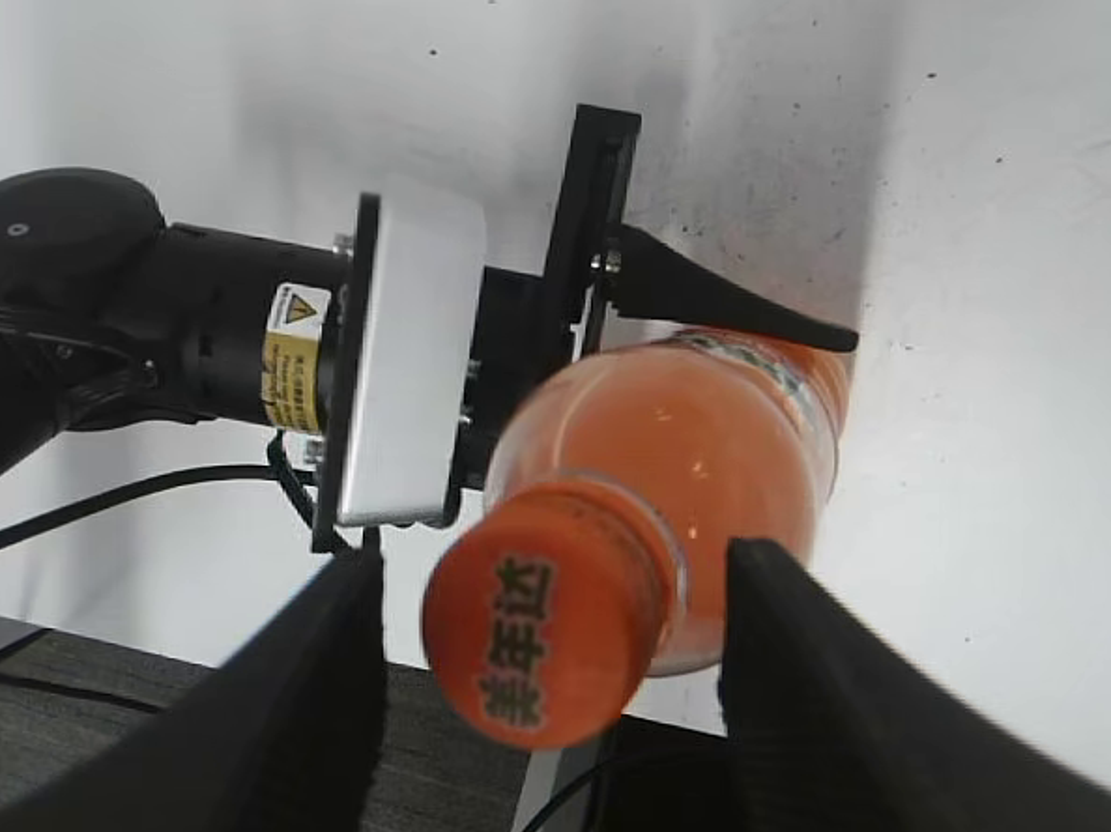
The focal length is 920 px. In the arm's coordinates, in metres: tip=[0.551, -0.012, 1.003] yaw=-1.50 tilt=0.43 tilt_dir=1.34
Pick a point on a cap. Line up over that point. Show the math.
Cap: pixel (547, 636)
Spot straight below the gripper: (556, 607)
Error right in the picture ≈ 0.003 m
Error up in the picture ≈ 0.003 m
Picture right, in the arm's axes = (cos(yaw), sin(yaw)) = (cos(-1.50), sin(-1.50)) = (0.071, -0.997)
Picture up, in the arm's axes = (-sin(yaw), cos(yaw)) = (0.997, 0.071)
Move = error right × picture right + error up × picture up = 0.003 × (0.071, -0.997) + 0.003 × (0.997, 0.071) = (0.003, -0.003) m
Goal = tip + move = (0.551, -0.012) + (0.003, -0.003) = (0.554, -0.015) m
Distance to move = √(0.003² + (-0.003)²) = 0.004 m
Lined up before moving (within 0.02 m)? 0.004 < 0.02, so yes
